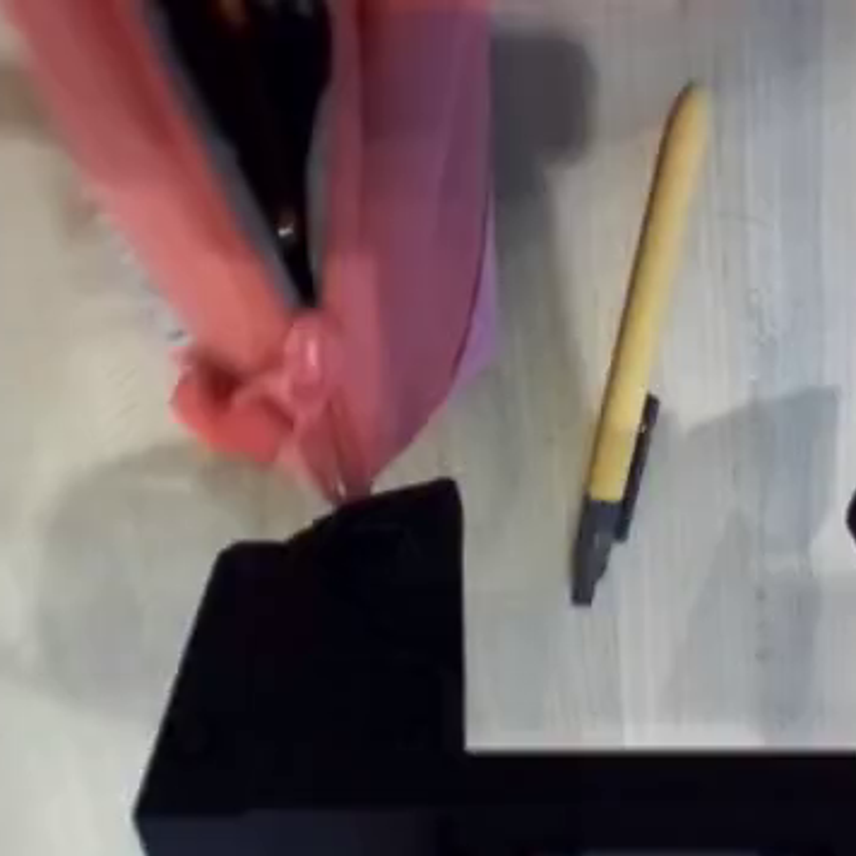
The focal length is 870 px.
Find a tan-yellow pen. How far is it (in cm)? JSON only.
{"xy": [628, 409], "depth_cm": 24.8}
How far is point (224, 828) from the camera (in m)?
0.110
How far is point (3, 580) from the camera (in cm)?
23.6
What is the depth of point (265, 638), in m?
0.136
